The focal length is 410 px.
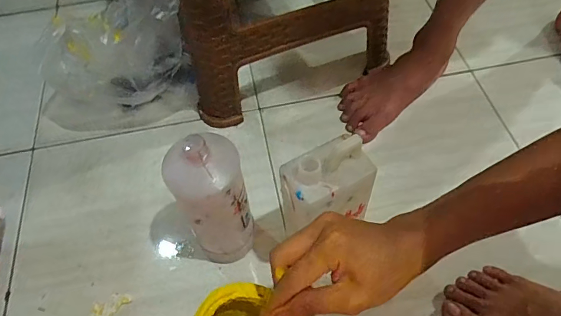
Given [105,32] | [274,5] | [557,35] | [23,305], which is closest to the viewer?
[23,305]

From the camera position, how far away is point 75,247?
1.998ft

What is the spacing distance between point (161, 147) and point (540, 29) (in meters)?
0.744

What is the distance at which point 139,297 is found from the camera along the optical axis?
556 mm

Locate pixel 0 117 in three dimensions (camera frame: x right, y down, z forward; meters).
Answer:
(-0.512, -0.074, 0.754)

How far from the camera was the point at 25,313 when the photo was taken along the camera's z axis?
21.84 inches

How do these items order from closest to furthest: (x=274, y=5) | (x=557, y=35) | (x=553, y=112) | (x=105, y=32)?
(x=105, y=32)
(x=553, y=112)
(x=557, y=35)
(x=274, y=5)

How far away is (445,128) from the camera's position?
2.256 feet

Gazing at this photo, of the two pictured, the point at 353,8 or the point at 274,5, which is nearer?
the point at 353,8

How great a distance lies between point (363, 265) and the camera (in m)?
0.315

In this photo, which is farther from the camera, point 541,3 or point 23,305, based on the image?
point 541,3

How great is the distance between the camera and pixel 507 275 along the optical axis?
0.529 metres

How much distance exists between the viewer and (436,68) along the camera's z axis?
2.284ft

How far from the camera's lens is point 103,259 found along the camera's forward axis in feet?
1.958

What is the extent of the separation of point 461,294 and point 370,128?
287 mm

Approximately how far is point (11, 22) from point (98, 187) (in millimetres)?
500

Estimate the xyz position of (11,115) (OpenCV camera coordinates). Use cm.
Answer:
(-49.2, -7.7, 75.4)

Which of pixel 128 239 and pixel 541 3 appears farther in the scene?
pixel 541 3

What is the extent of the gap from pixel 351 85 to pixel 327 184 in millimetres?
344

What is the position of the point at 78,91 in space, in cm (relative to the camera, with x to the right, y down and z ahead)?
(-32.3, -10.6, 65.7)

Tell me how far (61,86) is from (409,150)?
56.5 cm

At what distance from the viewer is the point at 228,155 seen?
1.470ft

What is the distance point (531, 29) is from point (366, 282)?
719 millimetres
